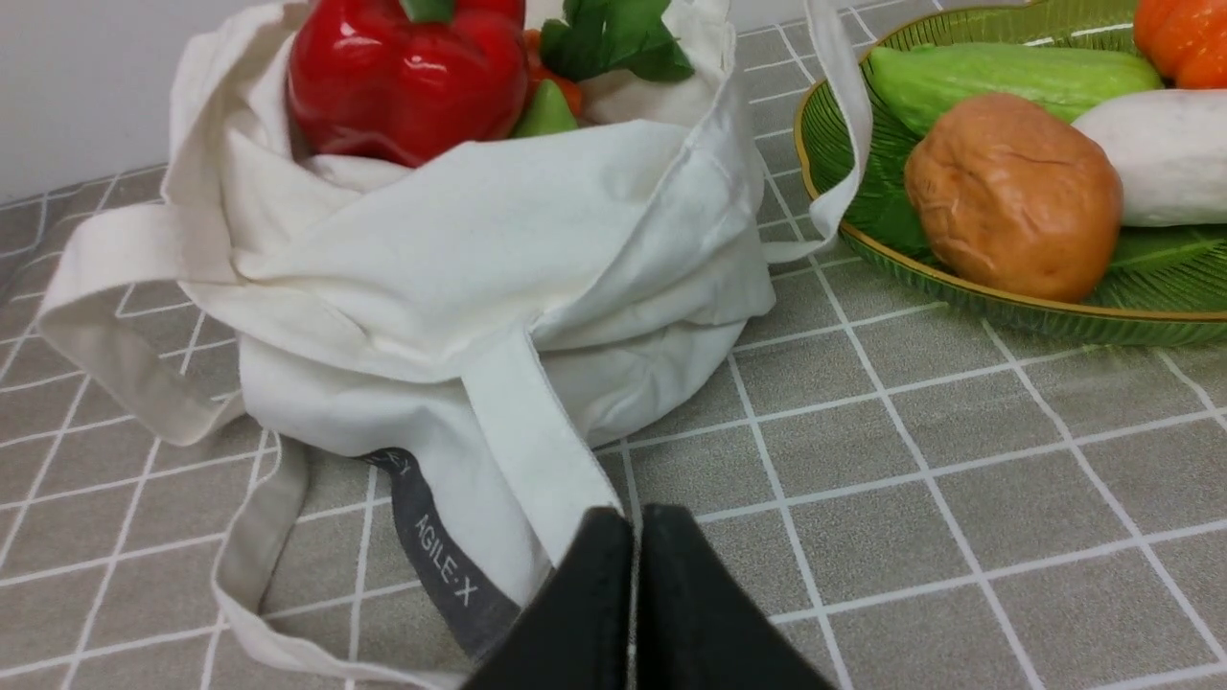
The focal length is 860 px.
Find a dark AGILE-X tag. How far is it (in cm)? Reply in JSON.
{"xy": [479, 611], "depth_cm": 24.6}
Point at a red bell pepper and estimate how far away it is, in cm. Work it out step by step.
Location: (406, 87)
Opposite edges: (288, 83), (527, 83)
Apparent span = 527 - 288 = 239 px
Real span ≈ 7.4 cm
Distance = focal length * real span / apparent span = 860 * 7.4 / 239 = 26.6 cm
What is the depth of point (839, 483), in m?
0.29
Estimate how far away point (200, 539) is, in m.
0.31
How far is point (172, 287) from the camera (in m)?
0.44
